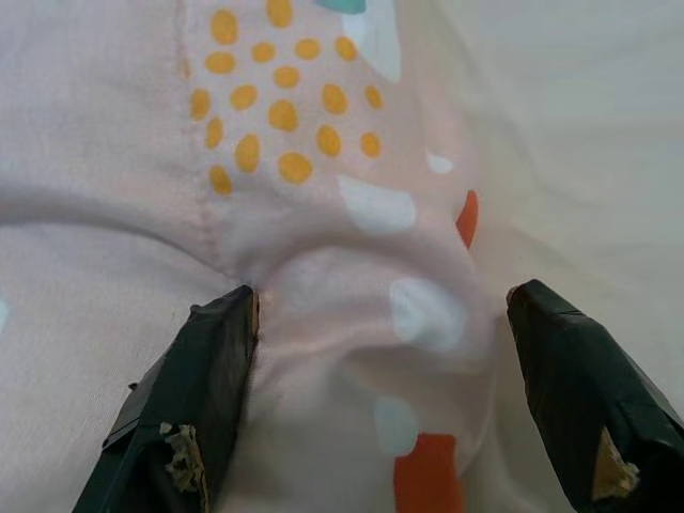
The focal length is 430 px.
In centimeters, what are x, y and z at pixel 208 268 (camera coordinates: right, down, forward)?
(-3.1, 0.4, 9.9)

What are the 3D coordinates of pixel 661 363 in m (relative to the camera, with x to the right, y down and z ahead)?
(0.077, 0.027, 0.102)

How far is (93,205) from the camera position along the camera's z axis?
0.091 meters

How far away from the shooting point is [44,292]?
0.091 meters

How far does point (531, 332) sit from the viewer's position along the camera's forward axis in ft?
0.297

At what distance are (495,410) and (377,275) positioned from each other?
0.048 m

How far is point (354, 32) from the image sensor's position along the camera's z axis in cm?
9.7

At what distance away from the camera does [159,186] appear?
92mm

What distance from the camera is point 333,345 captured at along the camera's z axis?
0.297 feet

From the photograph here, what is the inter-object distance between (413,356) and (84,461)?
0.067 m

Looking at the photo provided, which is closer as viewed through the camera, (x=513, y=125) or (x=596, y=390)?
(x=596, y=390)

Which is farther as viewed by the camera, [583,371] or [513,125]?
[513,125]

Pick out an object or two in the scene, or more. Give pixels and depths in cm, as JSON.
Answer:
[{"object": "pillow", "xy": [375, 298], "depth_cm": 9.0}]

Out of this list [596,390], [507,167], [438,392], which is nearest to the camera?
[596,390]

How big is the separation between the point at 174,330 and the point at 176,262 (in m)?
0.015

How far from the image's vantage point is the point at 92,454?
83 mm

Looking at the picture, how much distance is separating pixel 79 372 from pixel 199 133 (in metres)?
0.055

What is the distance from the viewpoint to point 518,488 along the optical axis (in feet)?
0.326
